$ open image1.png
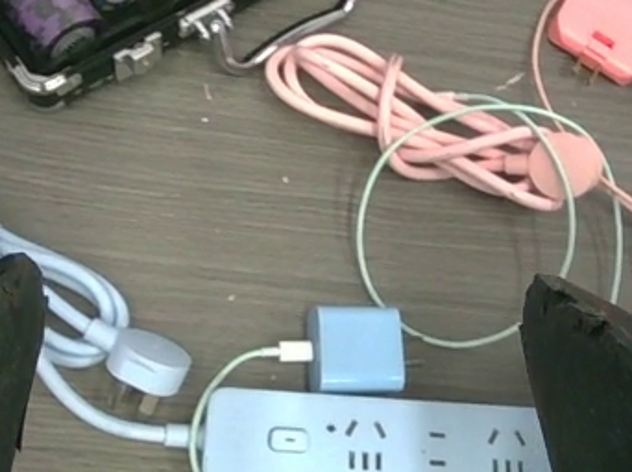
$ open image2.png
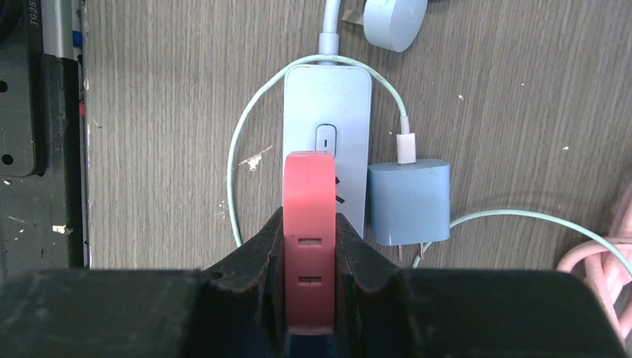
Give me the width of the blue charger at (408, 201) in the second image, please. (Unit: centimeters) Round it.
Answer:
A gripper closing on the blue charger at (408, 201) in the second image needs an opening of about 4 cm.
